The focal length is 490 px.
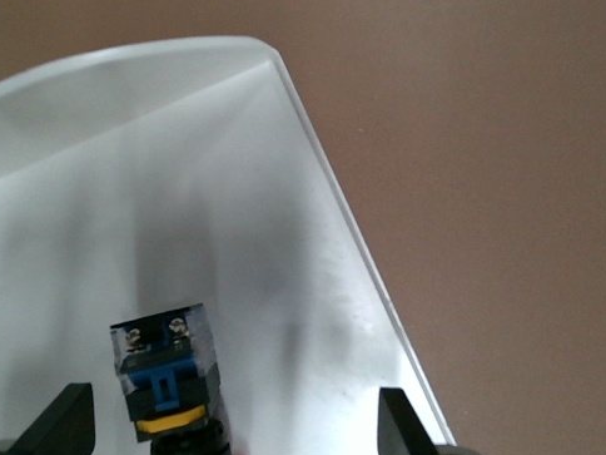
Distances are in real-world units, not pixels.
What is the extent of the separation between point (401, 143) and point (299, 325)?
19.5 centimetres

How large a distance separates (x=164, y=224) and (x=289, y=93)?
0.079 meters

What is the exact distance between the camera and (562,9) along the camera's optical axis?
1.188ft

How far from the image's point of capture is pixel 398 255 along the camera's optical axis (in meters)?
0.345

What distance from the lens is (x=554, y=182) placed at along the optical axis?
1.145 ft

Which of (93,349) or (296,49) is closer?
(93,349)

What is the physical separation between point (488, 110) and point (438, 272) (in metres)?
0.122

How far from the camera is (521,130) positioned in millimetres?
353

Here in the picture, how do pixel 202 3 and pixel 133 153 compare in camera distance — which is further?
pixel 202 3

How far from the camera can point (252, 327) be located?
20.3cm

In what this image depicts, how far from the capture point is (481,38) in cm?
36.0

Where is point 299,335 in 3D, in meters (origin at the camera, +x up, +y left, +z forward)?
(-0.045, 0.002, 0.202)

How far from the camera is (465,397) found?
335mm

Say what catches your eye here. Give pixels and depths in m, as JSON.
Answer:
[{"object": "button", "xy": [175, 415], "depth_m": 0.166}]

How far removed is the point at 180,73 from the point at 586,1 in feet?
1.059

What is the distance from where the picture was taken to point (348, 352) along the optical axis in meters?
0.202

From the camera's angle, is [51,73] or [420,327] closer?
[51,73]

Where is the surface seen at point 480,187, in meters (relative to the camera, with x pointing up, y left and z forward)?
(0.028, -0.124, 0.349)
